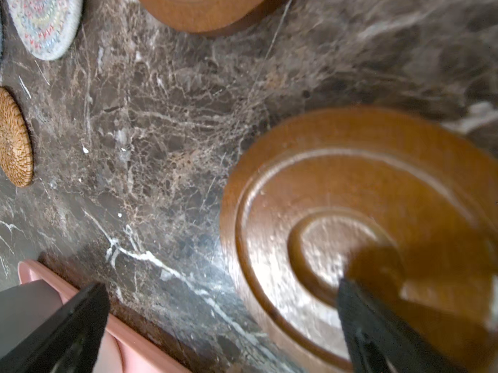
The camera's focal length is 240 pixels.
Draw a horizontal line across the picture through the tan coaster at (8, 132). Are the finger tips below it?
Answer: yes
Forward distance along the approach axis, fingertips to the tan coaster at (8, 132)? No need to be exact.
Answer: approx. 0.19 meters
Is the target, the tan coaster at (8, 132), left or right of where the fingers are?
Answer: left
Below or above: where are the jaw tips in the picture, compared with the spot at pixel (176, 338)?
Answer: above
